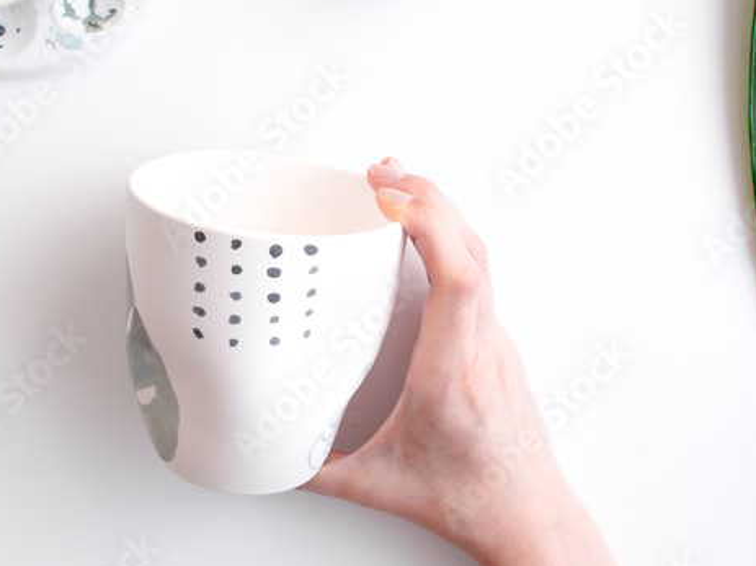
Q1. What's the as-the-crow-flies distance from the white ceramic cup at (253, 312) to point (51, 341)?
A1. 134 mm.

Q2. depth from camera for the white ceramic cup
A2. 299 mm.

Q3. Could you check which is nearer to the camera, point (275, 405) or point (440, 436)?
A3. Point (275, 405).

